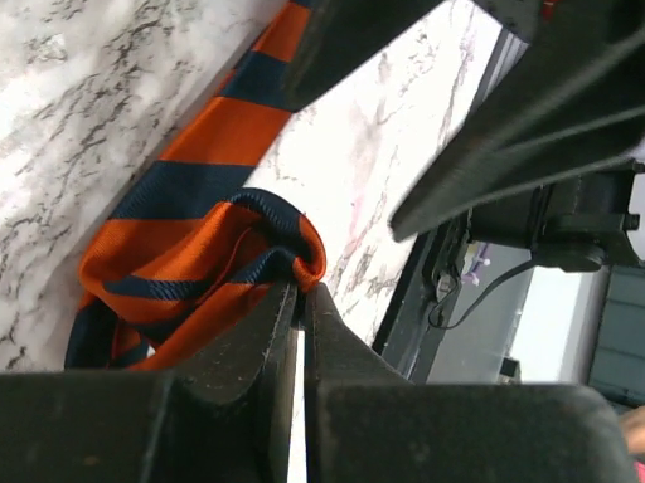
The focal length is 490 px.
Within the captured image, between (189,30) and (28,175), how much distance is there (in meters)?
0.07

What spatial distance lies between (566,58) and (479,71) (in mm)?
376

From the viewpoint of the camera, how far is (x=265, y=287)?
135 mm

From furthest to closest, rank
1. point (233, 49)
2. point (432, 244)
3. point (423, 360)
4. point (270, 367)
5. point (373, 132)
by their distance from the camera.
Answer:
point (423, 360) > point (432, 244) > point (373, 132) > point (233, 49) > point (270, 367)

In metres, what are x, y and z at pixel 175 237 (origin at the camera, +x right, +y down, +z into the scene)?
(-0.049, -0.002, 0.165)

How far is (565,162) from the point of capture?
150mm

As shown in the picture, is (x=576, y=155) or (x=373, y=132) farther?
(x=373, y=132)

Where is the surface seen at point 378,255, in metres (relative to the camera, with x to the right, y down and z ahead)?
(0.038, 0.010, 0.333)

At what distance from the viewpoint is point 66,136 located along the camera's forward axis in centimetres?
13.5

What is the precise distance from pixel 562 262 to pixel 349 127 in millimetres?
243

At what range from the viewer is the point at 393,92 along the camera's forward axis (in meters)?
0.31

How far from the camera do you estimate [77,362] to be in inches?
5.70

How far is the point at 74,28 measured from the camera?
0.430ft

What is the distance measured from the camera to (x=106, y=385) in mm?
34

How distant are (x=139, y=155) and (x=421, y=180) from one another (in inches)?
3.50

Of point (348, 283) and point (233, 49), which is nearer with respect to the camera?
point (233, 49)

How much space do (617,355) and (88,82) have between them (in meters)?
2.48

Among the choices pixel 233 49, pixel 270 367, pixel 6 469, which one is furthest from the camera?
pixel 233 49

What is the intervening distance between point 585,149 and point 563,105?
0.03m

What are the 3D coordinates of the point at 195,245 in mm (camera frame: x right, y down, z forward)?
(-35, 1, 137)

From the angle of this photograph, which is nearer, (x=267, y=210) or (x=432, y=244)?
(x=267, y=210)

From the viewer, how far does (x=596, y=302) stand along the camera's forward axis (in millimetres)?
2282

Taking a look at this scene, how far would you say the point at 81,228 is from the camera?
0.14m
